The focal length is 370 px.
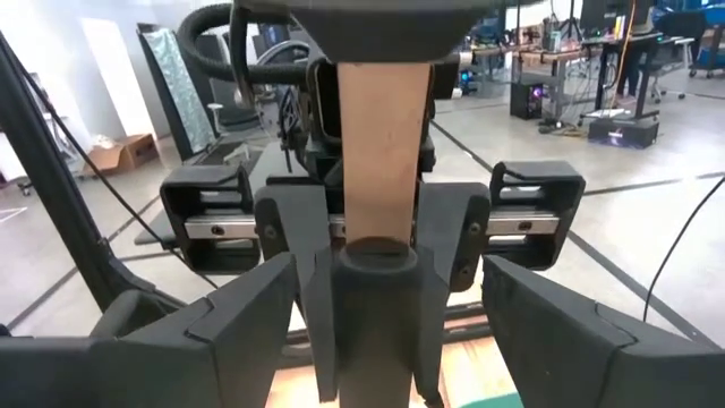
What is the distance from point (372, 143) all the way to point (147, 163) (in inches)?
235.60

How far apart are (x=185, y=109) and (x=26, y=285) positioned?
2.686m

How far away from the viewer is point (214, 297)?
0.073m

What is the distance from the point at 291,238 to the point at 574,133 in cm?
472.2

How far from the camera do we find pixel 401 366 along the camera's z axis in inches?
4.29

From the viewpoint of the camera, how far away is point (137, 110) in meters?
5.298

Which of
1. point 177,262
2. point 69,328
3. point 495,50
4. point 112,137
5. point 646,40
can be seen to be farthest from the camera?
point 495,50

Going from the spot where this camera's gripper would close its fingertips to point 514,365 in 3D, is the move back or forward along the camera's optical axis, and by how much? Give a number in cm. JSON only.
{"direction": "back", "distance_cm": 2.2}

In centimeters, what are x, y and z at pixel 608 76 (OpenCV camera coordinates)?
(286.4, -148.2, 414.7)

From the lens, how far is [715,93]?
4642 mm

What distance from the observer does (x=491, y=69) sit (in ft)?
20.493

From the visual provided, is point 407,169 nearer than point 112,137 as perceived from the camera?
Yes

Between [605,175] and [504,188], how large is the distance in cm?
356.1

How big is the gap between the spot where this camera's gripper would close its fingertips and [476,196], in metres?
0.053

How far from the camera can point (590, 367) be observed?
63 mm

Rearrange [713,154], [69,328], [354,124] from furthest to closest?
1. [713,154]
2. [69,328]
3. [354,124]

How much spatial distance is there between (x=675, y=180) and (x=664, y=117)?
184.5 cm

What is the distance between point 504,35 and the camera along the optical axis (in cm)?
579.2

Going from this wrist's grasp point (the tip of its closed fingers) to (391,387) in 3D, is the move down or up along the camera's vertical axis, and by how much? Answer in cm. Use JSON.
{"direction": "down", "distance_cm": 3.7}

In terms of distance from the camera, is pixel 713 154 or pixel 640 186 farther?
pixel 713 154

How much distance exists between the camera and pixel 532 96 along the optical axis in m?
4.770

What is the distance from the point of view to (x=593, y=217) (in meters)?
2.547

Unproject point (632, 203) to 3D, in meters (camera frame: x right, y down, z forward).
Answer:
(1.996, -0.019, 2.640)

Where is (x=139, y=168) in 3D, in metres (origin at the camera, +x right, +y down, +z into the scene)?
(-3.054, -0.528, 5.081)

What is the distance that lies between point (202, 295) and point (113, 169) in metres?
3.791

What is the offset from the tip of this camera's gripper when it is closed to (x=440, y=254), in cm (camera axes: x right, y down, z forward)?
(1.8, -0.1, 2.0)

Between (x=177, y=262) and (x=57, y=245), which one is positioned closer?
(x=177, y=262)
